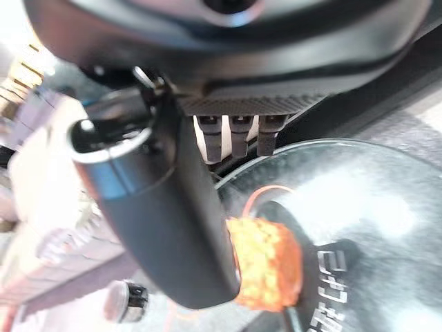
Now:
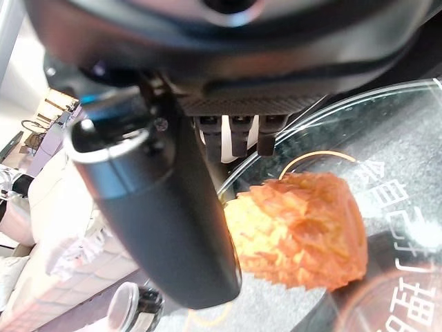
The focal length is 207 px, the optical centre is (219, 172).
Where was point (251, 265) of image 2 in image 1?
hidden
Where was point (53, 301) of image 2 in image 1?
[43, 278]
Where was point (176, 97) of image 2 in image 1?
on the gripper
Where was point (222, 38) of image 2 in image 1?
on the gripper
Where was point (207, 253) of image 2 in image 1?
on the gripper
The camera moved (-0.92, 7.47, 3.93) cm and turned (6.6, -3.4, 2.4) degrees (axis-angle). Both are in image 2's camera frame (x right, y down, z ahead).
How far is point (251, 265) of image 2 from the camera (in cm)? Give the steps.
Match in image 1: hidden, so can't triangulate
Depth by eye ≈ 17.1 cm
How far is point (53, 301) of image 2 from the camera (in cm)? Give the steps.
Match in image 1: (43, 278)
Lens distortion: small
Without the rotation = (43, 278) rotated by (-6.6, 3.4, -2.4) degrees = (57, 311)
Disparity in y = 311 - 301 = 10 px
Pixels from centre = 311 - 172 = 139 px
Depth = (focal length · move down - pixels from centre · move ahead) / disparity = (207 · 7.47 - 139 · 3.93) / 10 = (1546.29 - 546.27) / 10 = 1000.02 / 10 = 100.0 cm
